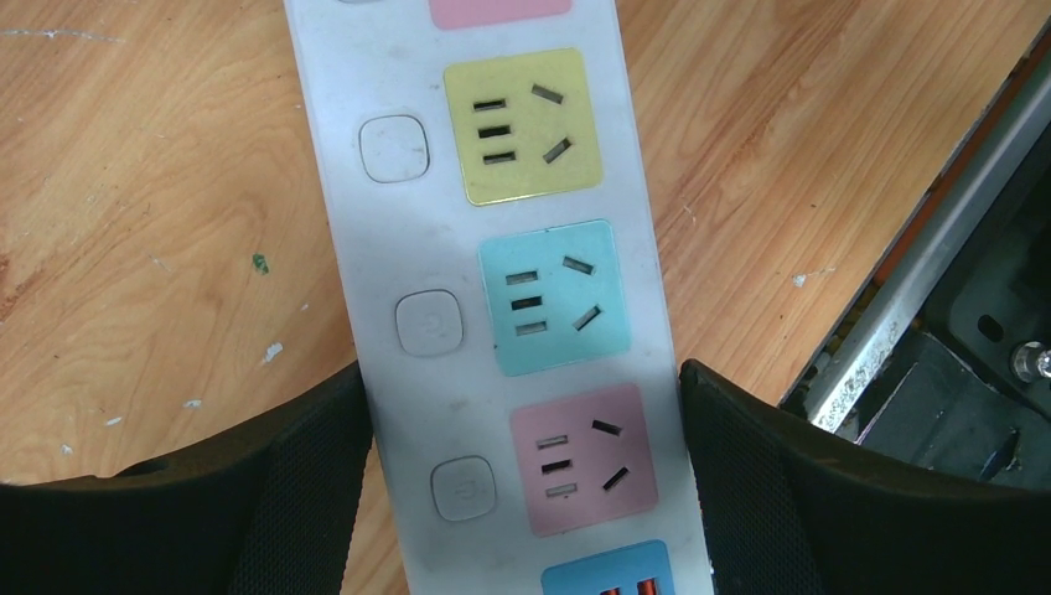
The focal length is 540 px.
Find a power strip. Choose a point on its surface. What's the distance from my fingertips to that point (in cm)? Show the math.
Where the fingertips would meet: pixel (532, 369), depth ≈ 14.9 cm
Power strip: pixel (469, 92), depth ≈ 12.5 cm
Ahead = object depth - fingertip depth = 12.5 - 14.9 = -2.4 cm
Right of the fingertips ≈ -1.5 cm
Down from the fingertips ≈ -6.8 cm
Total distance = √(ahead² + right² + down²) = √((-2.4)² + (-1.5)² + (-6.8)²) = 7.4 cm
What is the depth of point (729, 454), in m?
0.110
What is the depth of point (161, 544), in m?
0.061
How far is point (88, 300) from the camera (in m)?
0.145
